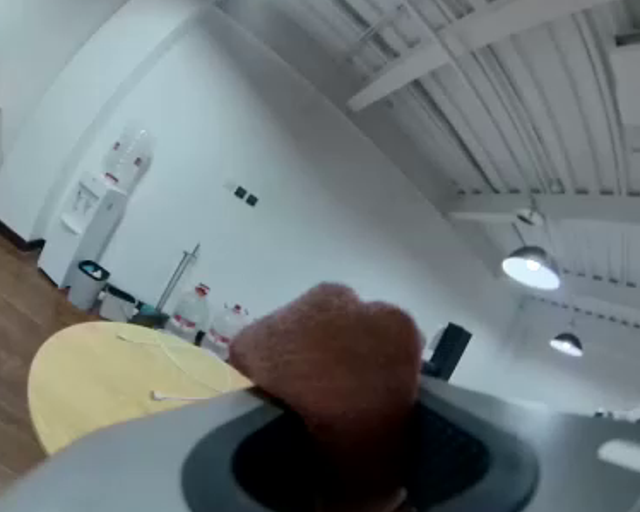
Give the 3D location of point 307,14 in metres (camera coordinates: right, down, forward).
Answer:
(-0.162, -2.063, 1.724)

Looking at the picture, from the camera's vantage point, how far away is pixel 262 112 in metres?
2.033

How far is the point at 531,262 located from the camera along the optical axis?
5.173 feet

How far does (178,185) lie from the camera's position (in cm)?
191.6

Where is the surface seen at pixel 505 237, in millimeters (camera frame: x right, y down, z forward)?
(2680, -266, 3182)

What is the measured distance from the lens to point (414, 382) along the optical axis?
3.01 inches

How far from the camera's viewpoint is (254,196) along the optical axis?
2172 mm

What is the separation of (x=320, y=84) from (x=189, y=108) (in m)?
1.168

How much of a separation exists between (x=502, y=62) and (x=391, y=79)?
824 mm

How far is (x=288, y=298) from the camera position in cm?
242.8

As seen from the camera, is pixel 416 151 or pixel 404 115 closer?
pixel 404 115

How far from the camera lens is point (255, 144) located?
2.084 m

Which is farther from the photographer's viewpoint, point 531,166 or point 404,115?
point 404,115

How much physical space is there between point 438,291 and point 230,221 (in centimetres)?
272.6

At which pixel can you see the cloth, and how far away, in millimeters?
(337, 370), 73 millimeters

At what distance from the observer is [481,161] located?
2246 millimetres

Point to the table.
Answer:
(106, 370)

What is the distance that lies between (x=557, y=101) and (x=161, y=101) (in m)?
2.948

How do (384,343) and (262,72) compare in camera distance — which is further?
(262,72)
